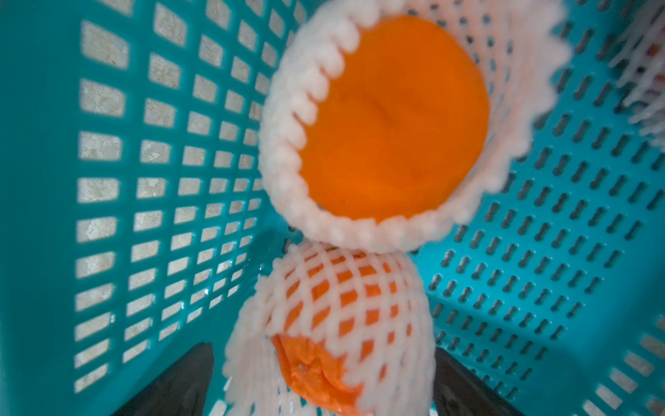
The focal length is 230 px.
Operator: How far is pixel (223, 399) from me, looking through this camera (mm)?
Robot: About 115 mm.
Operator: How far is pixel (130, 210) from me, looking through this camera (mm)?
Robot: About 70 mm.
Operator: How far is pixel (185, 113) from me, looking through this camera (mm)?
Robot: About 74 mm.
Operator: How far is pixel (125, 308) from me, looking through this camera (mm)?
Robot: About 81 mm.
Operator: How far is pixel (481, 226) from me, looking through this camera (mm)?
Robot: About 122 mm.
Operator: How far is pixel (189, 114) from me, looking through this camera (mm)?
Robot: About 75 mm.
